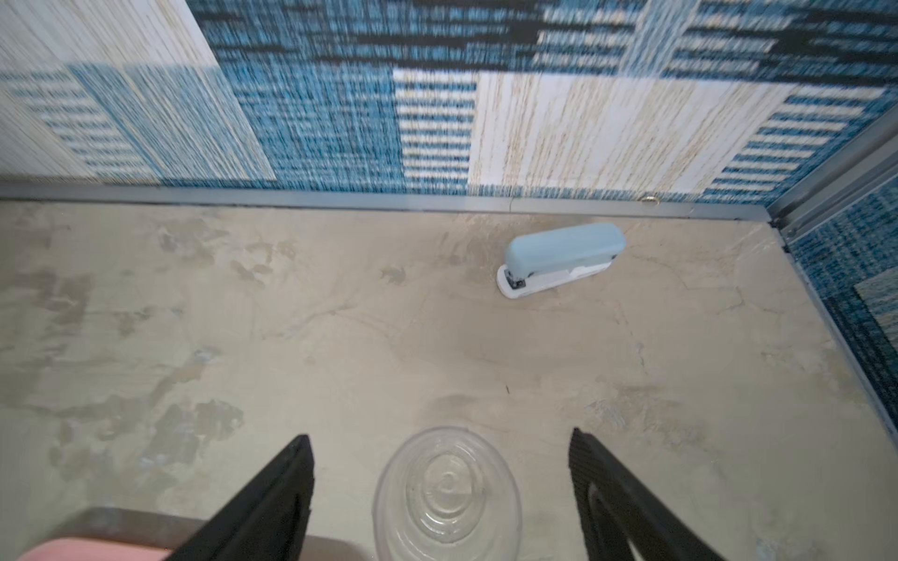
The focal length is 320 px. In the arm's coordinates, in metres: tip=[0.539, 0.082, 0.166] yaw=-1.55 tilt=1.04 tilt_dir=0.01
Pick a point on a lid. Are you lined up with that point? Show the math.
Lid: at (447, 501)
Spot straight below the gripper: (443, 480)
Error right in the picture ≈ 0.003 m
Error up in the picture ≈ -0.011 m
Picture right, in the arm's axes = (cos(yaw), sin(yaw)) = (cos(-1.55), sin(-1.55)) = (0.021, -1.000)
Picture up, in the arm's axes = (-sin(yaw), cos(yaw)) = (1.000, 0.021)
Move = error right × picture right + error up × picture up = 0.003 × (0.021, -1.000) + (-0.011) × (1.000, 0.021) = (-0.011, -0.003) m
Target = tip + move = (0.539, 0.082) + (-0.011, -0.003) = (0.528, 0.079) m
Distance to move = √((-0.011)² + (-0.003)²) = 0.011 m
Lined up (within 0.02 m)? 0.011 < 0.02, so yes
